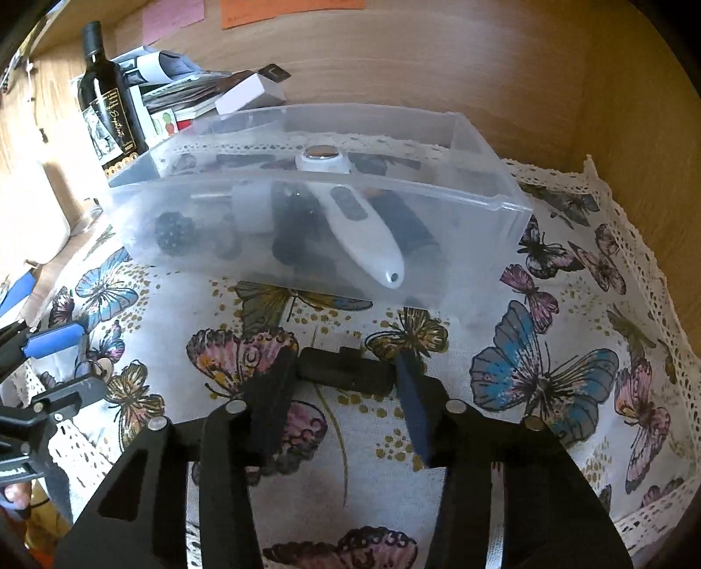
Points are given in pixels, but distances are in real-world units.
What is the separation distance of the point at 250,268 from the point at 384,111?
16.9 cm

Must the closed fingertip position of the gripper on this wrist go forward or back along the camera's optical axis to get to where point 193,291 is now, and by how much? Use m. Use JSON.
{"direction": "forward", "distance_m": 0.022}

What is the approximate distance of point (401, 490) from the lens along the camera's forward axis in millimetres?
82

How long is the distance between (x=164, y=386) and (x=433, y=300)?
0.15 m

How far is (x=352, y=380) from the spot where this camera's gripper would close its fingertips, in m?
0.02

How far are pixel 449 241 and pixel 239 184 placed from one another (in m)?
0.09

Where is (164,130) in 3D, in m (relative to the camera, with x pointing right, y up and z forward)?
(-0.240, 0.214, 0.254)

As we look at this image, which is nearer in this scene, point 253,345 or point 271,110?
point 253,345

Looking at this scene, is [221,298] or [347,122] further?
[347,122]

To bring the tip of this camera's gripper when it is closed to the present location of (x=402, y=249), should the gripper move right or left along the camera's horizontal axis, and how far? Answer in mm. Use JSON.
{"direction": "right", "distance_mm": 23}

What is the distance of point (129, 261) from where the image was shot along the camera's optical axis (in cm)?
17.6

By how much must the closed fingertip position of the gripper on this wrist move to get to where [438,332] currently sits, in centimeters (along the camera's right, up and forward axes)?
(4.7, 1.5, 0.1)

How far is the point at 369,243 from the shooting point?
0.369ft

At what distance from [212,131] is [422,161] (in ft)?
0.74

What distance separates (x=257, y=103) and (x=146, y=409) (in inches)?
13.30

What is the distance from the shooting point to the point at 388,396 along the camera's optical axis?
4.32 inches

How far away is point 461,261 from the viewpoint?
107mm

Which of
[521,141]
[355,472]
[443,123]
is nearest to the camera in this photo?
[355,472]

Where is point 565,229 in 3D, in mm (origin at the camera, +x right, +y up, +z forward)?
(209, 58, 186)

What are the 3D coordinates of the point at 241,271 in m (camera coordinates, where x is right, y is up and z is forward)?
(-0.059, 0.011, 0.148)

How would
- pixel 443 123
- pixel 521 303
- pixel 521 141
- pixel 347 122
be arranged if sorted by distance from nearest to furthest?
pixel 521 303, pixel 443 123, pixel 347 122, pixel 521 141

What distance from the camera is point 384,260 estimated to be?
11.8 cm

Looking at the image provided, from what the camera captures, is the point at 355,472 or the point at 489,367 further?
the point at 489,367

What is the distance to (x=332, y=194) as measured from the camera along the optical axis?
0.10m

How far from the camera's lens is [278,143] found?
0.27m

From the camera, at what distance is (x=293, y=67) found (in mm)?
272

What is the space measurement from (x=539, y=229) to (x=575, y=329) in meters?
0.10
